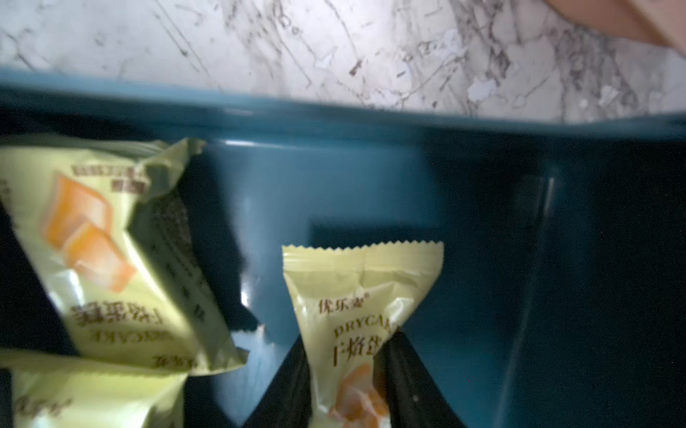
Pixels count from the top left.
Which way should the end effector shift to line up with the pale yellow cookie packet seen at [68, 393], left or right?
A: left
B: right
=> A: left
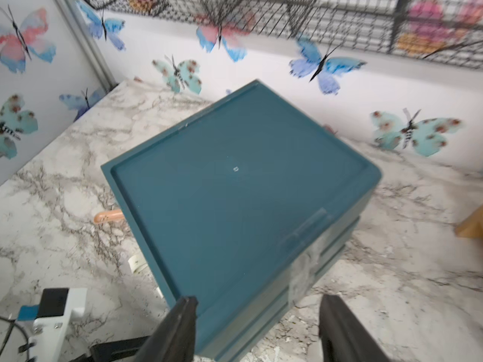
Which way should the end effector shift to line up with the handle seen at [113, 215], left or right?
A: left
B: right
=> A: left
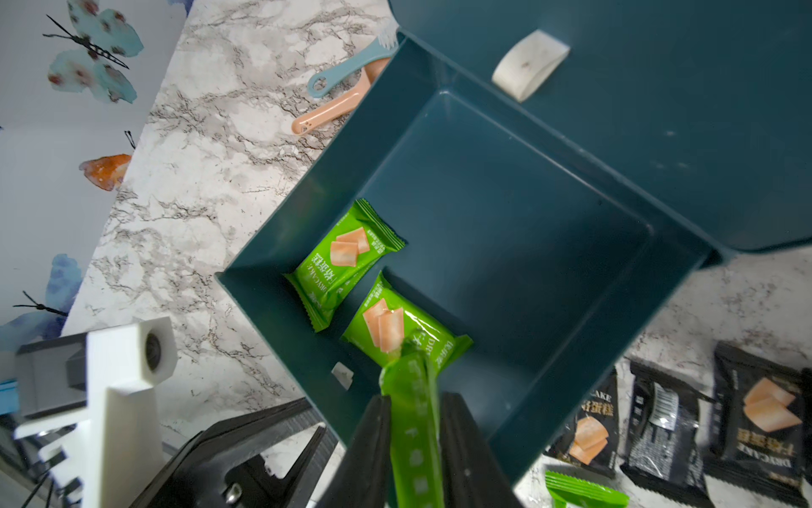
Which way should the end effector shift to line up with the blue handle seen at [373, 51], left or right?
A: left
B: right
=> A: left
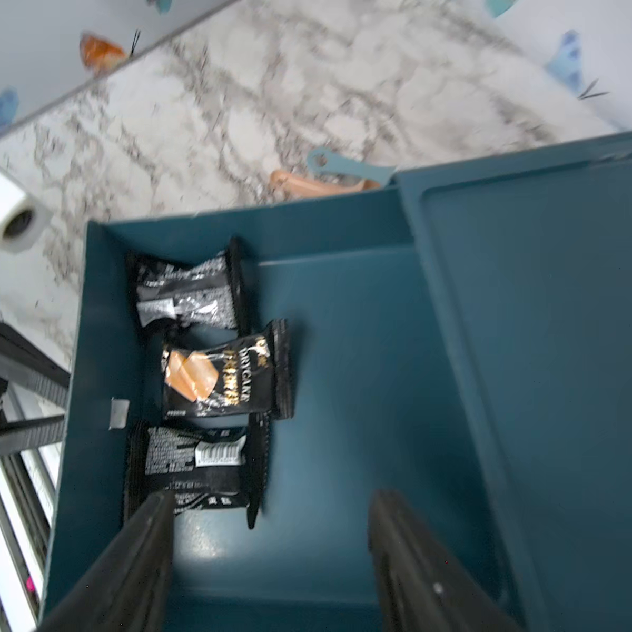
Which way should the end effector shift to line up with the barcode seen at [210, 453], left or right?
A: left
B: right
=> A: left
